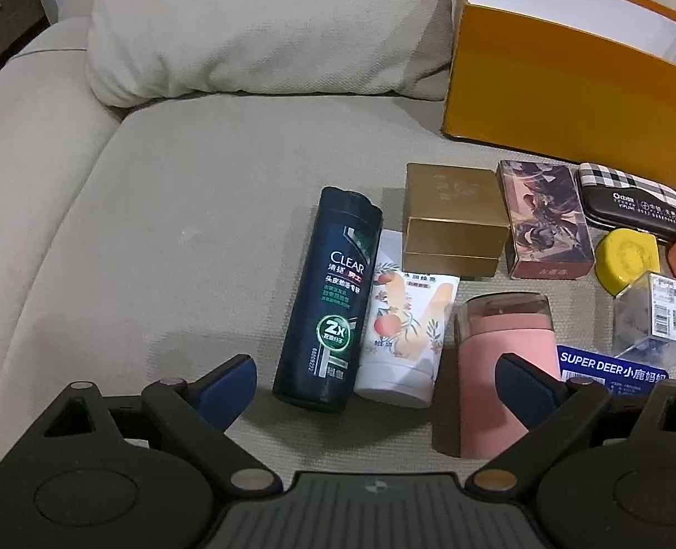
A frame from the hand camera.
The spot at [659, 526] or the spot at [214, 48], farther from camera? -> I think the spot at [214, 48].
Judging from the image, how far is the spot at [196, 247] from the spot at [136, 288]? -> The distance is about 0.057 m.
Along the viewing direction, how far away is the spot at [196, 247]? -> I'd estimate 0.299 m.
